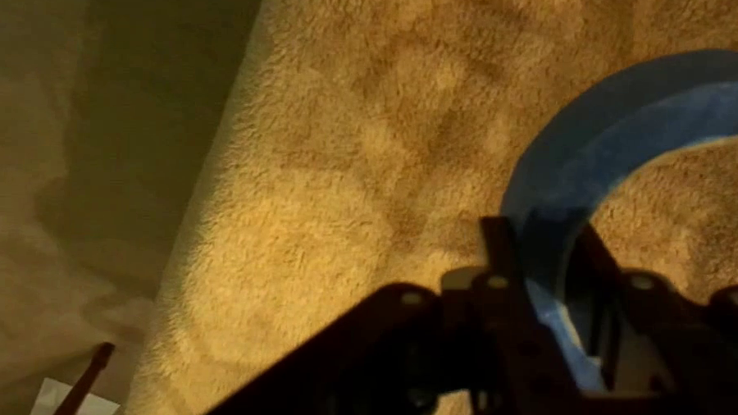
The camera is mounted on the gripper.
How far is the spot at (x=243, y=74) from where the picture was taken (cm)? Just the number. 27
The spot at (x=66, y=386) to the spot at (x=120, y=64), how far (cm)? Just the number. 84
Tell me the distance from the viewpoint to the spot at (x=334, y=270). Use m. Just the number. 0.30
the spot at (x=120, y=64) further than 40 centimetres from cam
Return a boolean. true
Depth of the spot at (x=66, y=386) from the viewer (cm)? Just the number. 150
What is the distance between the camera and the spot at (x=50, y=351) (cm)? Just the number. 145
